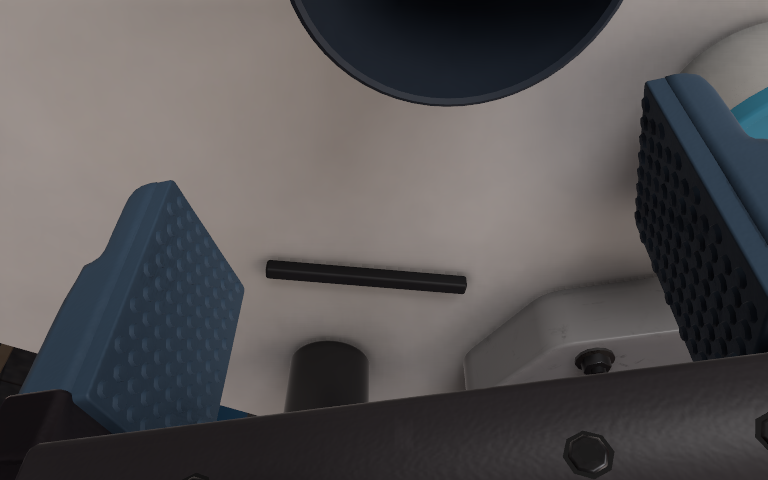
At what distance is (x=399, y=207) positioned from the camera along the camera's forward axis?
0.36 metres

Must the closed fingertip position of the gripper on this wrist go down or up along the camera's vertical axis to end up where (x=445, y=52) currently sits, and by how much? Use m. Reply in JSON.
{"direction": "up", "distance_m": 0.052}

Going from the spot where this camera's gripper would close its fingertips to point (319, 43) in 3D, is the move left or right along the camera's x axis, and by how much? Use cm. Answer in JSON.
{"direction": "left", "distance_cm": 2.4}

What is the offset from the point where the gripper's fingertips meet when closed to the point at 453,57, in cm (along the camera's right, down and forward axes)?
(1.6, -5.0, 5.9)

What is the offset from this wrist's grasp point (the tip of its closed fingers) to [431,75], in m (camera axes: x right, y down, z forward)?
(0.008, -0.042, 0.052)

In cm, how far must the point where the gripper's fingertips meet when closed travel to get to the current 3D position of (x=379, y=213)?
23.5

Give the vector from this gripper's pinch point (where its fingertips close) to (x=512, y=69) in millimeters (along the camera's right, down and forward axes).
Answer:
(32, -42, 46)

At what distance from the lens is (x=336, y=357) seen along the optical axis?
0.45m

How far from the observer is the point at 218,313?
134 mm

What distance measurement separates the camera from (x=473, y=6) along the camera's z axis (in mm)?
211

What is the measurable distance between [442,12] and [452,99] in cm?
5.4

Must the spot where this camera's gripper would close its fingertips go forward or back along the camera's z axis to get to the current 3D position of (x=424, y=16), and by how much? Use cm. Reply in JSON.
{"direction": "forward", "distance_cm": 7.8}

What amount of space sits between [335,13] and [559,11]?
6.6 cm

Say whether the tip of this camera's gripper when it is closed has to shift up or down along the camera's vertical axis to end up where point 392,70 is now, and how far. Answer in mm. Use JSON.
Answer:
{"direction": "up", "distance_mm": 42}

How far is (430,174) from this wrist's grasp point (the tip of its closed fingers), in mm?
215

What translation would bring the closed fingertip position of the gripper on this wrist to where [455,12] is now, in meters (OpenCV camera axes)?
(0.019, -0.072, 0.080)

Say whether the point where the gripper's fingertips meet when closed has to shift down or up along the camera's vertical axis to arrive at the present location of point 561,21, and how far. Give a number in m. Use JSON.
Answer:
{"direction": "up", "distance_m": 0.055}

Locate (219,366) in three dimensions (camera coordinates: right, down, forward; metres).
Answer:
(-0.036, 0.028, 0.132)

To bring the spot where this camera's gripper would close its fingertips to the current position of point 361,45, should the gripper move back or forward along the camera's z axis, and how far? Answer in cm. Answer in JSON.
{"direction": "forward", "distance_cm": 4.8}
